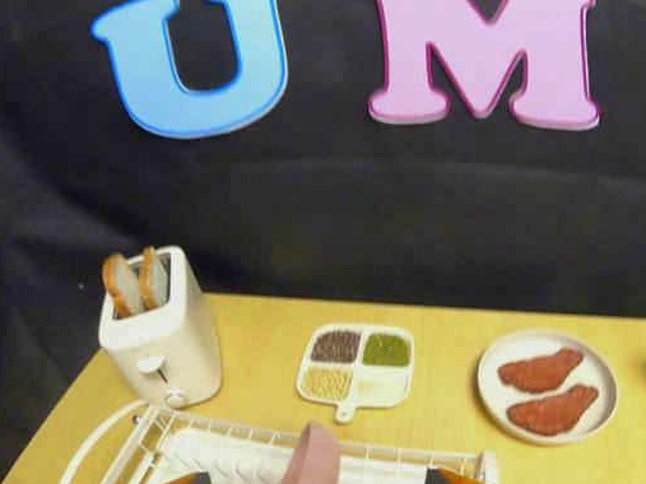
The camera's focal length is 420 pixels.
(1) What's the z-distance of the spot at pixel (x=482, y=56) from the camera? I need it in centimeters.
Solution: about 50.6 centimeters
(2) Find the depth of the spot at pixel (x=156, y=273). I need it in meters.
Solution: about 0.514 meters
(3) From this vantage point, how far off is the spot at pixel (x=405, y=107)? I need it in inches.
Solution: about 22.4 inches
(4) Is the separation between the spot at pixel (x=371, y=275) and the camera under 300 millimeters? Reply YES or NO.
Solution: NO
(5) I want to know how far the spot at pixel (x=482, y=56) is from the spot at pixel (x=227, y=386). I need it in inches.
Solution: about 25.3 inches
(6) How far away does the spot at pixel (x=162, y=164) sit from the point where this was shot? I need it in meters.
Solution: about 0.669 meters
